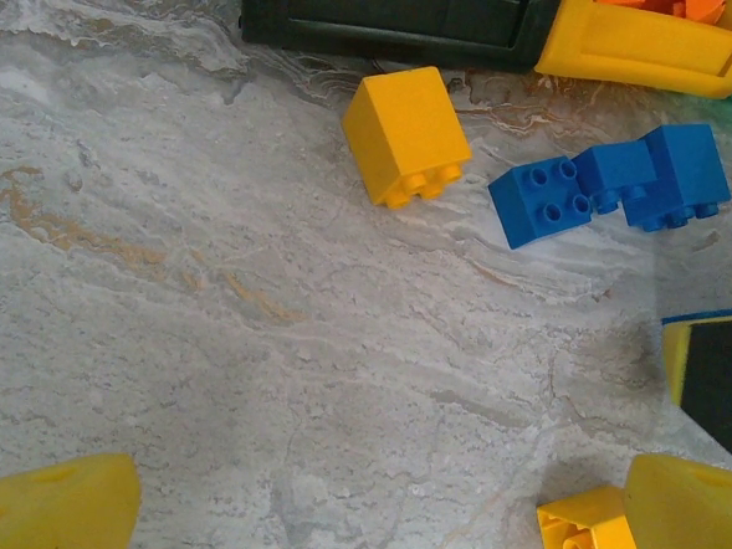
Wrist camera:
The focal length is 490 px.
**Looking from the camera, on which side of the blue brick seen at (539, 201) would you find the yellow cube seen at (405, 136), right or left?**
left

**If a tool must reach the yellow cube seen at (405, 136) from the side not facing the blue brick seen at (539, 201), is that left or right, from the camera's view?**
left

